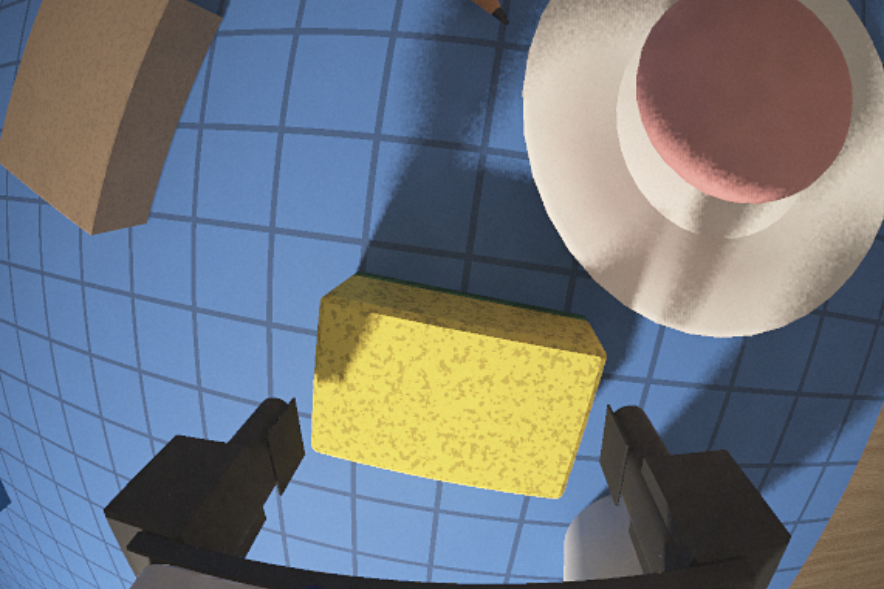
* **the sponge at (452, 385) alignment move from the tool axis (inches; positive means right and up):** 0.0, 0.4
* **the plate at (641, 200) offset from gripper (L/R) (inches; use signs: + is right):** 2.6
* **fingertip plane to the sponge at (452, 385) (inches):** 0.5
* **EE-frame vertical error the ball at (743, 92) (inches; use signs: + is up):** 3.7
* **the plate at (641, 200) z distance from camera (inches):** 6.4
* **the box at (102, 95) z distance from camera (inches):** 4.8
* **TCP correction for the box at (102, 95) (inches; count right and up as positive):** -5.1, 4.4
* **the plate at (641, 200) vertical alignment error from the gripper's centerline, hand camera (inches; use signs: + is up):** 2.5
